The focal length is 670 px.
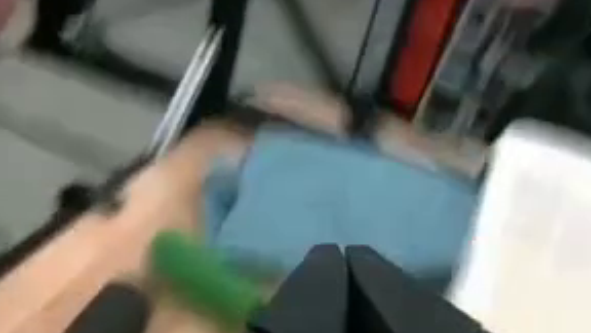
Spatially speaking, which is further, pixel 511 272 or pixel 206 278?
pixel 206 278

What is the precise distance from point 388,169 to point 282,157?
105 millimetres

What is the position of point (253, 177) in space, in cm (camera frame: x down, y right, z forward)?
(1.1, -4.1, 62.9)

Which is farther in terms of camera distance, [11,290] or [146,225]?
[146,225]

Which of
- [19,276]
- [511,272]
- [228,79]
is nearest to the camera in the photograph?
[511,272]

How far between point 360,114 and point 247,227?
24.0cm

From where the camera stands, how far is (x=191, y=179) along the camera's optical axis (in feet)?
2.244

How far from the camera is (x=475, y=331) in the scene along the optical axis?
0.074 m

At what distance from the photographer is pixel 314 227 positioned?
58.7 cm

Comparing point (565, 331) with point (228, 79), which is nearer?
point (565, 331)

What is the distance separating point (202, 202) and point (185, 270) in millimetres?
137

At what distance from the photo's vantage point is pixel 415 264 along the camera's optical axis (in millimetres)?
566

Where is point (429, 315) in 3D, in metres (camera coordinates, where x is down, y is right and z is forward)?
(0.017, 0.016, 0.078)

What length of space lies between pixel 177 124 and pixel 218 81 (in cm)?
8.1

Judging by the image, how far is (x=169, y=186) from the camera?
0.667 meters

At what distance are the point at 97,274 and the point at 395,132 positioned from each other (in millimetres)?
409

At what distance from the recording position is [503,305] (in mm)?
444

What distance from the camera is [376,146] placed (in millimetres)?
737

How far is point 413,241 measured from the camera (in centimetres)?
58.2

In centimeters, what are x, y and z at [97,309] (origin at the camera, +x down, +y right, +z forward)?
(9.7, -13.5, 44.6)

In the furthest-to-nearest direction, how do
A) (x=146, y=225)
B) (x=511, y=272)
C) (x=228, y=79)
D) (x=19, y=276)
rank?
(x=228, y=79) → (x=146, y=225) → (x=19, y=276) → (x=511, y=272)

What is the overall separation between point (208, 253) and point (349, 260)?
1.449 feet

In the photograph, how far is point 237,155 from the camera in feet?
2.457
